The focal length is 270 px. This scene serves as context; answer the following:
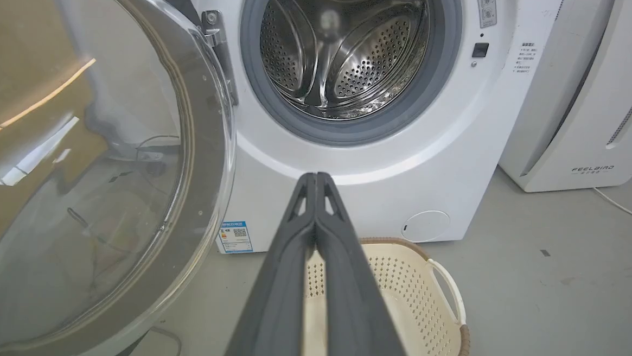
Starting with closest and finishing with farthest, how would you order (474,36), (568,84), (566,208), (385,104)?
(474,36), (385,104), (568,84), (566,208)

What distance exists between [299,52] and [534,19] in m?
0.539

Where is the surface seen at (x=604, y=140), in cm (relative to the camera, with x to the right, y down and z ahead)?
(79.2, -10.0, 67.1)

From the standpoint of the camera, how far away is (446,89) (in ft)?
1.432

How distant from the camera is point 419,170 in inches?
20.31

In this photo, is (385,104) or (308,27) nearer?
(385,104)

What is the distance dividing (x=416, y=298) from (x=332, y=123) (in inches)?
14.74

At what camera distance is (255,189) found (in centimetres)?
53.2

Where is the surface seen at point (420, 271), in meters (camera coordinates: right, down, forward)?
(0.193, 0.174, 0.498)

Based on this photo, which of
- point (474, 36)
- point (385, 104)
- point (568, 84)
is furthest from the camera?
point (568, 84)

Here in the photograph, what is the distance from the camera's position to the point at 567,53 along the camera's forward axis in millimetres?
600

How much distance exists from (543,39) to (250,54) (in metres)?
0.447

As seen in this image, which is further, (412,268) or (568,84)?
(568,84)

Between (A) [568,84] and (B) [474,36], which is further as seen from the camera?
(A) [568,84]

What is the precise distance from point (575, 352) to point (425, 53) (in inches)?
24.59

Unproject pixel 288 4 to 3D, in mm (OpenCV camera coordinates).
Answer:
(-72, -440, 640)

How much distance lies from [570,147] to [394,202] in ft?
1.855

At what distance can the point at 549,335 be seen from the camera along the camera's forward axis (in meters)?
0.503

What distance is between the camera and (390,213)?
23.18 inches

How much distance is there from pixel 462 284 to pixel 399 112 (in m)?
0.426

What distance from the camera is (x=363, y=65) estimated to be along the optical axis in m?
0.743

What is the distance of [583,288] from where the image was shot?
1.866 feet

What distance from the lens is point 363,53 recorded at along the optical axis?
28.70 inches
